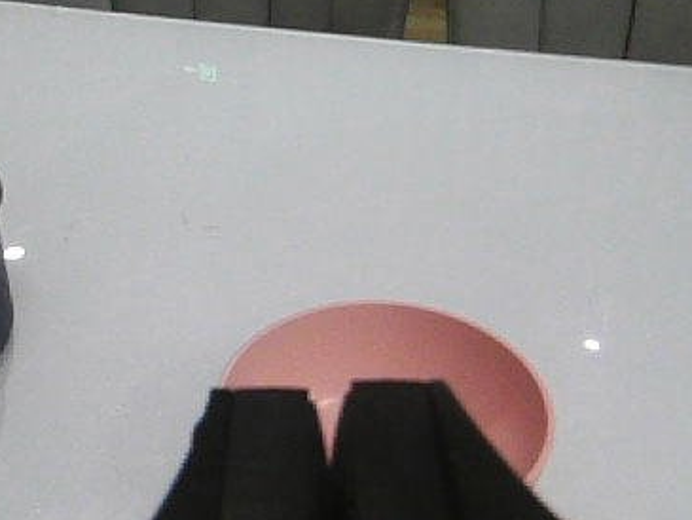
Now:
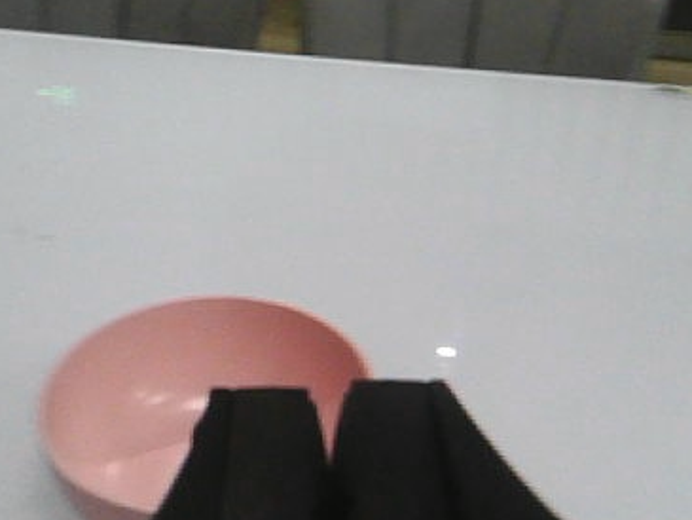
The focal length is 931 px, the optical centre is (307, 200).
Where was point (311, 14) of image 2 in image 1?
out of view
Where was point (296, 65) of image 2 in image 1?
[444, 55]
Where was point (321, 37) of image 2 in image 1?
[470, 24]
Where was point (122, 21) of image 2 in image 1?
[270, 7]
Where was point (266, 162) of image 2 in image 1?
[417, 157]
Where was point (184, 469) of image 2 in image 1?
on the gripper
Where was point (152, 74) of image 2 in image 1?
[303, 66]
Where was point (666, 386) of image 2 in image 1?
out of view
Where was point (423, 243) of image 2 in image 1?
[582, 247]
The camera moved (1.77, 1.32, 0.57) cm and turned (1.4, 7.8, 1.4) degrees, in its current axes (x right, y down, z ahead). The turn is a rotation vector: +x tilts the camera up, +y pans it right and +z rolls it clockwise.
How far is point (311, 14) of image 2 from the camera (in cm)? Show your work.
In image 1: out of view, so can't triangulate
Depth ~ 125.6 cm
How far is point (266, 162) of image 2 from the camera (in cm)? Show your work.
In image 1: (417, 157)
Lens distortion: small
Corrected for the turn = (417, 157) rotated by (-1.4, -7.8, -1.4) degrees = (289, 179)
Disparity in x = 289 - 266 = 23 px
Pixels from centre = 289 - 307 = -18 px
Depth = (focal length * move right - pixels from centre * move ahead) / disparity = (931 * 1.77 - (-18) * 0.57) / 23 = (1647.87 - (-10.26)) / 23 = 1658.13 / 23 = 72.1 cm
